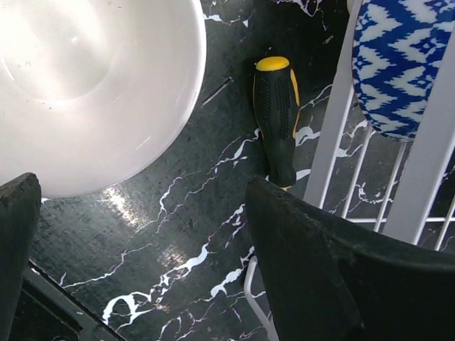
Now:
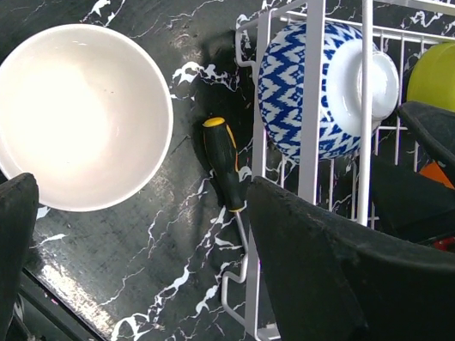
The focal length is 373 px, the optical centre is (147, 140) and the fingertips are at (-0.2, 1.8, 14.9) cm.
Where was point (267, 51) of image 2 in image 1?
out of view
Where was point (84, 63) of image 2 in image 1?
out of view
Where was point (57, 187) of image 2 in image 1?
[22, 145]
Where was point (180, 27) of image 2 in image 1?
out of view
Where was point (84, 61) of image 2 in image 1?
out of view
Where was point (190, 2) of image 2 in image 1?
out of view
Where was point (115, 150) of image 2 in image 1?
[118, 95]
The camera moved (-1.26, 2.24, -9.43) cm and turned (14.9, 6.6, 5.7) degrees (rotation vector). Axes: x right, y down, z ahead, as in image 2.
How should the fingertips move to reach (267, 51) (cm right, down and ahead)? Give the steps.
In image 1: out of view, so can't triangulate
Depth by eye ≈ 27.7 cm
Right of the camera = (x - centre x) * depth / focal length = (267 - 147) * 27.7 / 373 = 8.9 cm
Down from the camera = (y - centre y) * depth / focal length = (51 - 140) * 27.7 / 373 = -6.6 cm
From the fingertips = (right, down, depth) - fingertips = (8.9, -6.6, 27.7) - (-0.2, 1.8, 14.9) = (9.1, -8.4, 12.8) cm
Between the fingers? no
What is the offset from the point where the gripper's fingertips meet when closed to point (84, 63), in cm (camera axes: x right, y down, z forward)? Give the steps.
In image 1: out of view, so can't triangulate
Depth by eye ≈ 26.8 cm
Right of the camera = (x - centre x) * depth / focal length = (84 - 147) * 26.8 / 373 = -4.5 cm
Down from the camera = (y - centre y) * depth / focal length = (63 - 140) * 26.8 / 373 = -5.5 cm
From the fingertips = (right, down, depth) - fingertips = (-4.5, -5.5, 26.8) - (-0.2, 1.8, 14.9) = (-4.3, -7.3, 11.9) cm
Between the fingers? no
